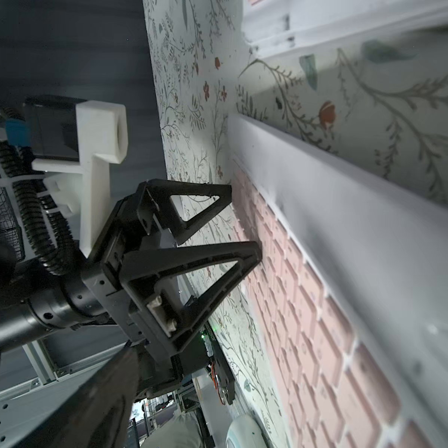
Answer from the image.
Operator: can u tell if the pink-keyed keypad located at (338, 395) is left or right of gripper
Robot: right
